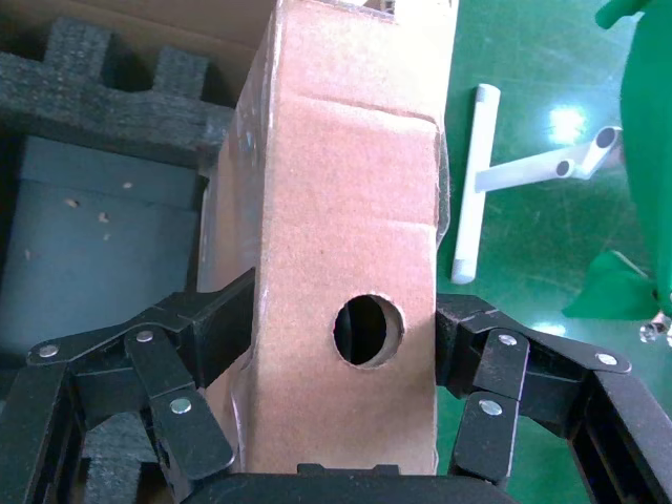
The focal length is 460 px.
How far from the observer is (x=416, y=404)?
0.413ft

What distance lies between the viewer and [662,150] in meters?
0.686

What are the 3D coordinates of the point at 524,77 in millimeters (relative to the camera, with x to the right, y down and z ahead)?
(490, -458, 1241)

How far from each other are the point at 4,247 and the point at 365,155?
1.467ft

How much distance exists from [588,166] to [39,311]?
861 millimetres

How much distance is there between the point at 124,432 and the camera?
348mm

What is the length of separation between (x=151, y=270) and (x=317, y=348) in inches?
15.23

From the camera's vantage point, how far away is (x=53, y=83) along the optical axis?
342mm

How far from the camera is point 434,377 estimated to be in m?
0.128

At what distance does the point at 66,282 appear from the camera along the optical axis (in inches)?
17.01

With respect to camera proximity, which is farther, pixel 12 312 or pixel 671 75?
pixel 671 75

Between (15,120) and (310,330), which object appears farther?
(15,120)

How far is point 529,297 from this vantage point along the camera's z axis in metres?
1.272

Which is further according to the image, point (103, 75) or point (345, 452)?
point (103, 75)

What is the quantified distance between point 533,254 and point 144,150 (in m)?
1.123

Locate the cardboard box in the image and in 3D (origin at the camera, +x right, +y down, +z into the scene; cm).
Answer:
(344, 189), at (0.2, -1.7, 12.4)

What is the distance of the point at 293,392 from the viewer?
0.382 feet

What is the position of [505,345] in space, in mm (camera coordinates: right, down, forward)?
(39, 22, 110)
